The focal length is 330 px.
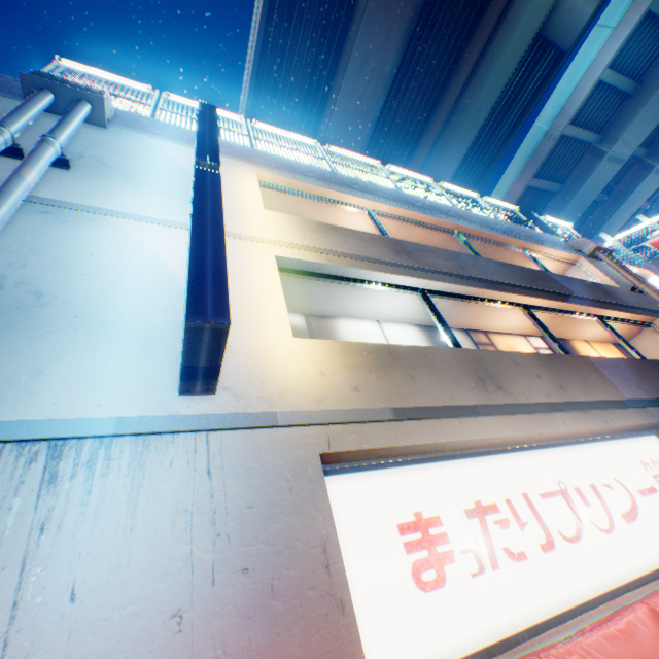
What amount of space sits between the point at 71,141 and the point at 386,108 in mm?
19456

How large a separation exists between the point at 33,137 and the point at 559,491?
8.48 meters

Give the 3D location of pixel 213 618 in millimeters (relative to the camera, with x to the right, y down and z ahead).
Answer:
(-680, 1695, 1934)

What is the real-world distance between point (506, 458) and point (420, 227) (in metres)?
6.49

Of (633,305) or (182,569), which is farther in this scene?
(633,305)

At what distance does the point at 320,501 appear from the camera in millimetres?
2609

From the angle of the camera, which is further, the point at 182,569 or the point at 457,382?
the point at 457,382

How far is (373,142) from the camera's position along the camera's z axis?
2103 cm

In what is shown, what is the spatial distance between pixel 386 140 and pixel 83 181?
2056 centimetres

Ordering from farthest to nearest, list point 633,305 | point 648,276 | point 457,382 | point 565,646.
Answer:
point 648,276 > point 633,305 > point 457,382 > point 565,646

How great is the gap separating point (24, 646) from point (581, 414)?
5991 mm

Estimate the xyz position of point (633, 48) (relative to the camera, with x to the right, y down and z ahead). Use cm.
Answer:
(1818, -1677, 1969)

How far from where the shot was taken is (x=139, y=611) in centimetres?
185

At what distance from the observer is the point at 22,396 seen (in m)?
2.39

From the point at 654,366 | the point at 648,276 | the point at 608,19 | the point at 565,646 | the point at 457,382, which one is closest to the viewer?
the point at 565,646

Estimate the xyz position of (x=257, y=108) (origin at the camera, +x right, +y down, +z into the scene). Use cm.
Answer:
(-399, -1232, 1838)

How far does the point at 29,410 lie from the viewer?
2.35 meters

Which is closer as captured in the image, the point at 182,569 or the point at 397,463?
the point at 182,569

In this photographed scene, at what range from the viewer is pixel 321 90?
59.9 feet

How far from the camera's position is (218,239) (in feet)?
9.88

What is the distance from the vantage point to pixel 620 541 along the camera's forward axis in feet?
12.0

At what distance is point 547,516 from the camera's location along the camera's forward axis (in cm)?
356

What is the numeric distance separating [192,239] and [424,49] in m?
21.9
